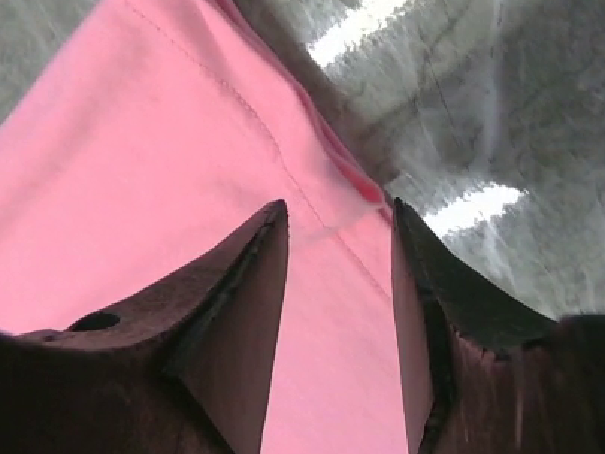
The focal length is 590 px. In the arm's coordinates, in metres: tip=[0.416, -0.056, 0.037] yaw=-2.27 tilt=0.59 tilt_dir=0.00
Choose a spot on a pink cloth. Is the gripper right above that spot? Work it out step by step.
Pink cloth: pixel (165, 124)
Going straight down, the gripper lands at: (366, 185)
Offset right in the picture ≈ -0.069 m
Offset up in the picture ≈ 0.007 m
Picture right, in the arm's axes = (cos(yaw), sin(yaw)) = (cos(-2.27), sin(-2.27)) = (-0.644, -0.765)
Picture up, in the arm's axes = (-sin(yaw), cos(yaw)) = (0.765, -0.644)
Move = offset right × picture right + offset up × picture up = -0.069 × (-0.644, -0.765) + 0.007 × (0.765, -0.644) = (0.050, 0.048) m
Goal = tip + move = (0.416, -0.056) + (0.050, 0.048) = (0.466, -0.008) m
Distance to move = √(0.050² + 0.048²) = 0.069 m
Lined up (within 0.02 m)? 0.069 ≥ 0.02, so no
